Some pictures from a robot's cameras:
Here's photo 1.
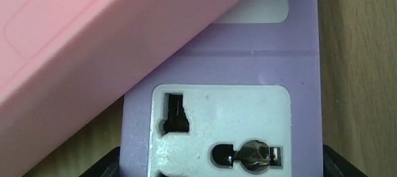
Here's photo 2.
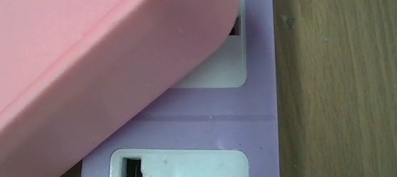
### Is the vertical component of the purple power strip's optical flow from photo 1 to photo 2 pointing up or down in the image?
down

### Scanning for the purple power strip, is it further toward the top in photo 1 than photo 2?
yes

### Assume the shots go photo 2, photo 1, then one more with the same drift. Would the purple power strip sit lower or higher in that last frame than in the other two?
higher

